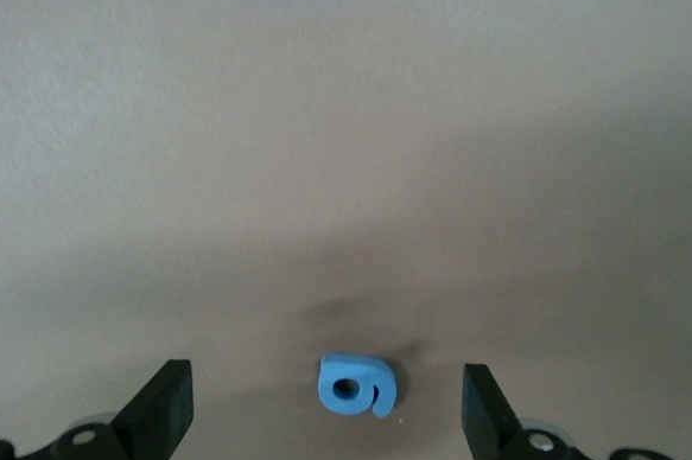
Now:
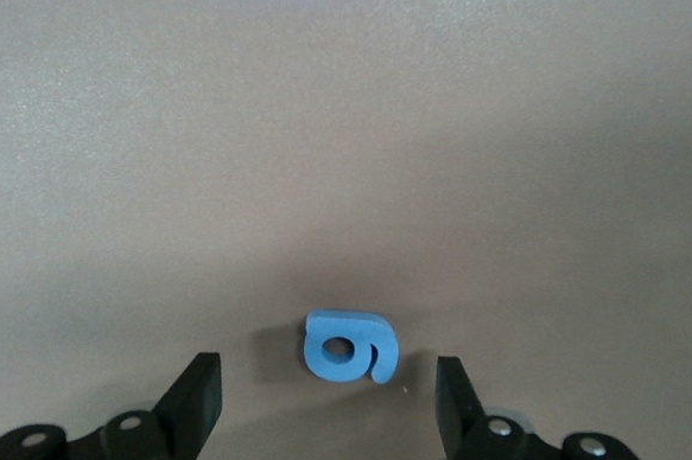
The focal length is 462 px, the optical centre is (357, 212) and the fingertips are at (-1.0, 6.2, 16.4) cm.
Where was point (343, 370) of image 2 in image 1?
[349, 405]
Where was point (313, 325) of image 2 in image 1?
[327, 368]
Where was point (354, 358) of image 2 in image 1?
[359, 396]
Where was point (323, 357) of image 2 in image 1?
[333, 394]
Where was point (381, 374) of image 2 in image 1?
[381, 409]
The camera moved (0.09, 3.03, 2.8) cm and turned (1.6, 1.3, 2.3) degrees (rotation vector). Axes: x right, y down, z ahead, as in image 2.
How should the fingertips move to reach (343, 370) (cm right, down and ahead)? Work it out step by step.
Same point in image 1: (349, 405)
Lens distortion: small
Corrected for the turn = (349, 405) rotated by (-1.6, -1.3, -2.3) degrees = (346, 421)
Disparity in y = 421 - 370 = 51 px
Pixels from centre = 421 - 212 = 209 px
Depth = (focal length × move down - pixels from centre × move ahead) / disparity = (462 × 3.03 - 209 × 2.8) / 51 = (1399.86 - 585.2) / 51 = 814.66 / 51 = 16.0 cm
Right of the camera = (x - centre x) × depth / focal length = (343 - 357) × 16.0 / 462 = -0.5 cm
Down from the camera = (y - centre y) × depth / focal length = (370 - 212) × 16.0 / 462 = 5.5 cm
Offset = (right, down, depth) - fingertips = (-0.5, 5.5, 16.0) - (-1.0, 6.2, 16.4) = (0.5, -0.7, -0.4) cm
Between the fingers? yes
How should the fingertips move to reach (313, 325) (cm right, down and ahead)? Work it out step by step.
Same point in image 1: (327, 368)
Lens distortion: small
Corrected for the turn = (327, 368) rotated by (-1.6, -1.3, -2.3) degrees = (323, 384)
Disparity in y = 384 - 325 = 59 px
Pixels from centre = 384 - 212 = 172 px
Depth = (focal length × move down - pixels from centre × move ahead) / disparity = (462 × 3.03 - 172 × 2.8) / 59 = (1399.86 - 481.6) / 59 = 918.26 / 59 = 15.6 cm
Right of the camera = (x - centre x) × depth / focal length = (313 - 357) × 15.6 / 462 = -1.5 cm
Down from the camera = (y - centre y) × depth / focal length = (325 - 212) × 15.6 / 462 = 3.8 cm
Offset = (right, down, depth) - fingertips = (-1.5, 3.8, 15.6) - (-1.0, 6.2, 16.4) = (-0.5, -2.4, -0.8) cm
Between the fingers? no
